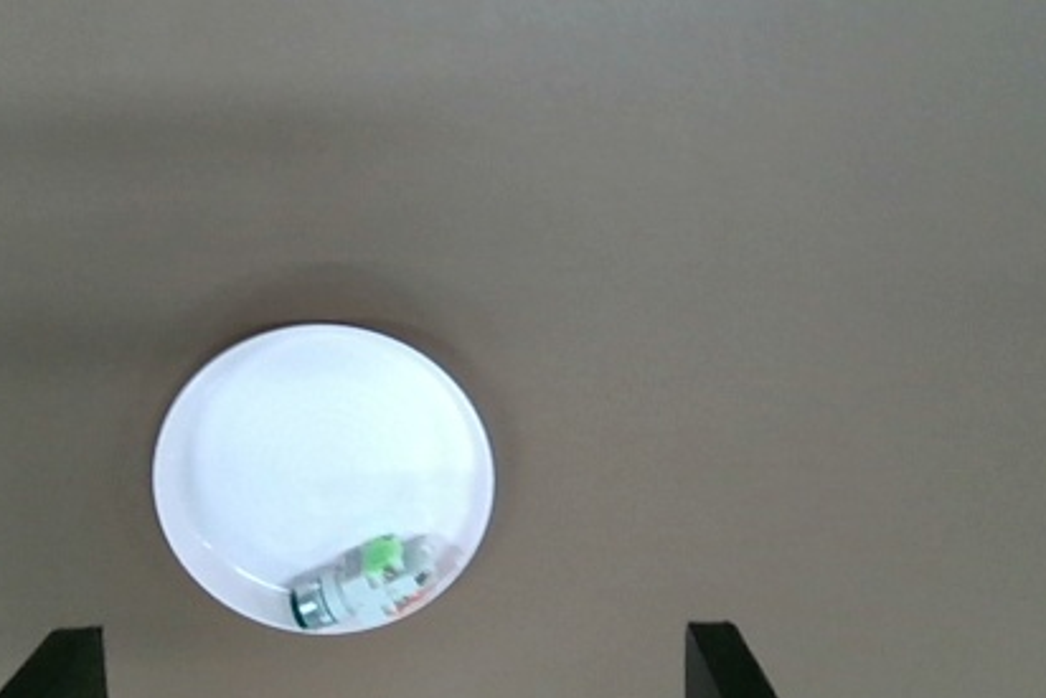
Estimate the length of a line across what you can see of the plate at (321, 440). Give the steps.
Real span ≈ 18.5 cm
Edge pixels: (153, 479), (493, 479)
Apparent span = 493 - 153 = 340 px
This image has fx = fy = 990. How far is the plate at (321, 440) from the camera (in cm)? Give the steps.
Depth = focal length · real span / apparent span = 990 · 18.5 / 340 = 53.9 cm
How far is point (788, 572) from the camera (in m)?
0.59
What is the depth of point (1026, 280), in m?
0.55
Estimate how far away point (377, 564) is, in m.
0.54
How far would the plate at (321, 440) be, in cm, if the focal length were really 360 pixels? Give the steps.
Depth = focal length · real span / apparent span = 360 · 18.5 / 340 = 19.6 cm
